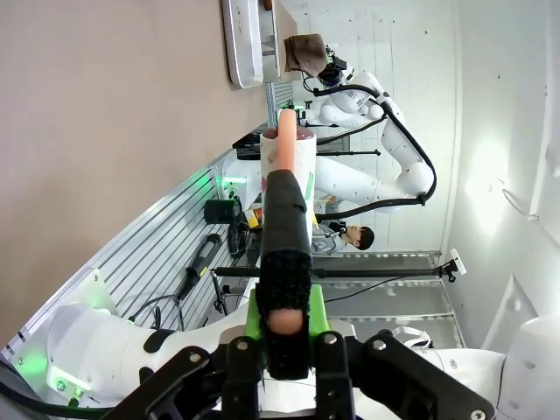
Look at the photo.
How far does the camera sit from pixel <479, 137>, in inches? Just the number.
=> 119.3
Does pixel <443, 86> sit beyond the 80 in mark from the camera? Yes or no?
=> Yes
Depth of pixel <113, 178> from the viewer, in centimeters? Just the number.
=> 35.0
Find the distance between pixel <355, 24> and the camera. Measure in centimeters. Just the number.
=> 327.9
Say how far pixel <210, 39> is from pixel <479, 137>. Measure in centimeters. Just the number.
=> 342.9
